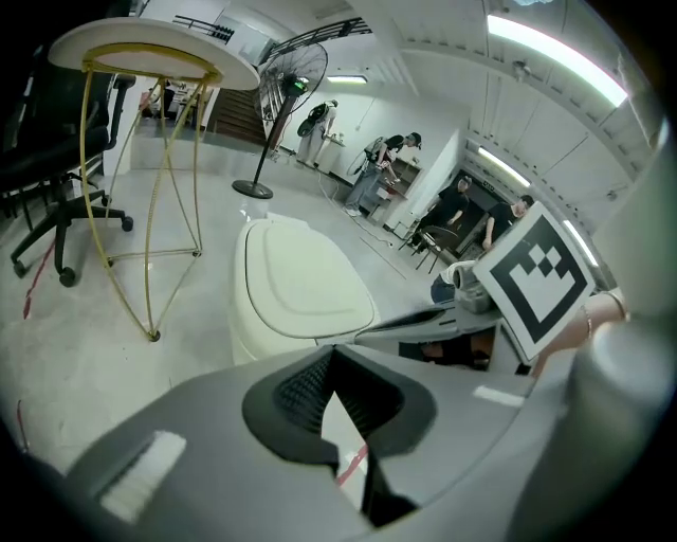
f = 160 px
Please report the distance between the lens and the point at (259, 156). Tell me briefly. Answer: It's roughly 149 centimetres from the lens.
Please report the distance between the lens and the point at (425, 192). Tell me briefly. Answer: It's roughly 287 centimetres from the lens.
Please report the distance between the lens and the point at (267, 222). Tell me briefly. Answer: It's roughly 27 centimetres from the lens.
Please report the distance between the lens and the point at (410, 254). Tell me briefly. Answer: It's roughly 253 centimetres from the lens.
